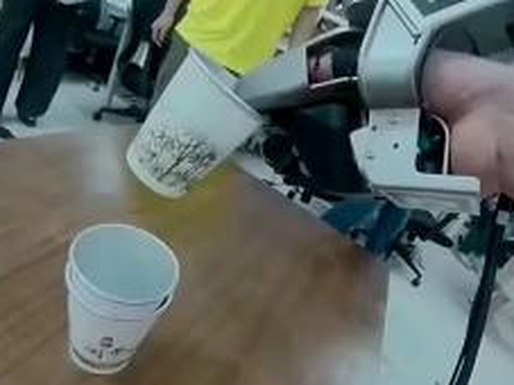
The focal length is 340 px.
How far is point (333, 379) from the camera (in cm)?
34.9
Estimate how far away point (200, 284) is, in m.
0.39
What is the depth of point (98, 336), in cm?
21.1
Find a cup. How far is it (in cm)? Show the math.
Position in the image: (200, 121)
Endpoints: (155, 107), (227, 155)
Size in pixels = √((227 − 155)² + (155 − 107)²) = 87 px
True size ≈ 5.8 cm
Depth = focal length × true size / size in pixels = 340 × 5.8 / 87 = 22.7 cm
